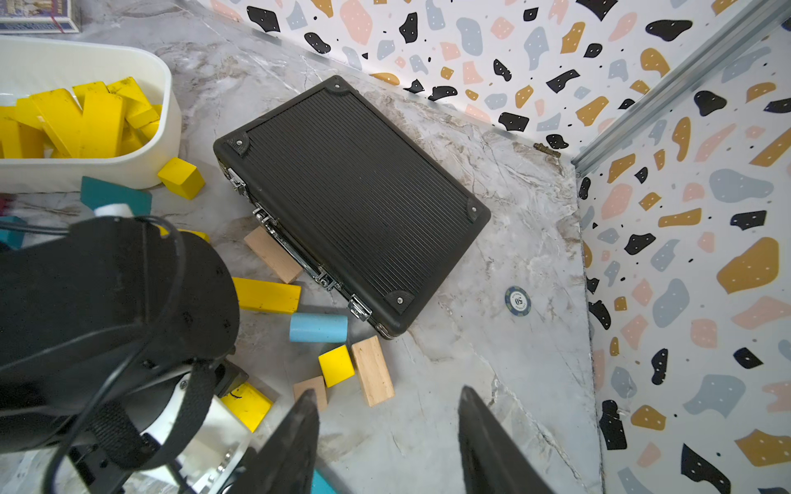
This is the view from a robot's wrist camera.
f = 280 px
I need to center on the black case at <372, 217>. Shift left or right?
left

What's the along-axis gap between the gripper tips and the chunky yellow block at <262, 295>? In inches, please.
7.5 in

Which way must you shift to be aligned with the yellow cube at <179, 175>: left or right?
left

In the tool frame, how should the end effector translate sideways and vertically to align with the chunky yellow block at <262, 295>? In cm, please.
14.4 cm left and 9.7 cm down

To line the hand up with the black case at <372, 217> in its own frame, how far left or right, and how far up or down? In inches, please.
0.9 in left and 1.2 in down

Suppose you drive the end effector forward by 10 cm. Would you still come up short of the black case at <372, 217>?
yes

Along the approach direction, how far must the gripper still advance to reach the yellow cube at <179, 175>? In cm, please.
26.0 cm

